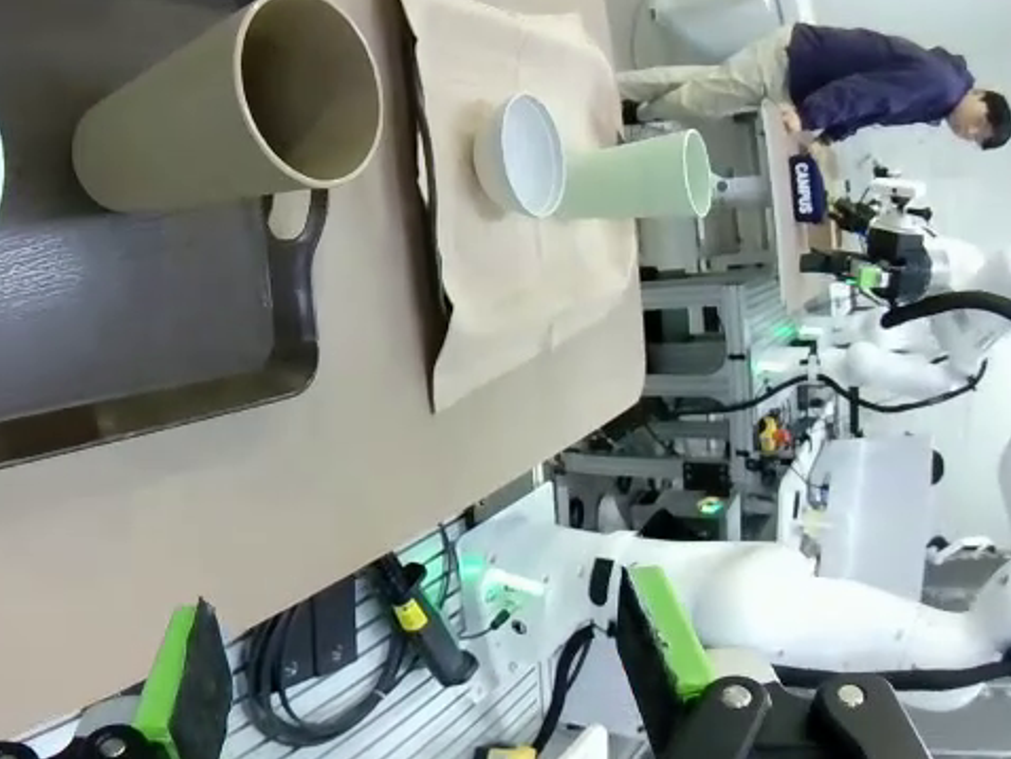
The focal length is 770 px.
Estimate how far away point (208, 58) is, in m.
0.302
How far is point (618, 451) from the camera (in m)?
2.572
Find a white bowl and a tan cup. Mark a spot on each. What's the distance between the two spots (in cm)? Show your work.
White bowl: at (517, 153), depth ≈ 71.5 cm
Tan cup: at (235, 138), depth ≈ 30.4 cm
Offset across the image ≈ 20.3 cm
Depth offset = 71.5 - 30.4 = 41.1 cm
Total distance = √(offset across the image² + depth offset²) = √(20.3² + 41.1²) = 45.8 cm
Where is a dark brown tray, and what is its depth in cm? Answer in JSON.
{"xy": [98, 326], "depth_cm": 42.7}
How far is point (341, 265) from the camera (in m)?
0.614
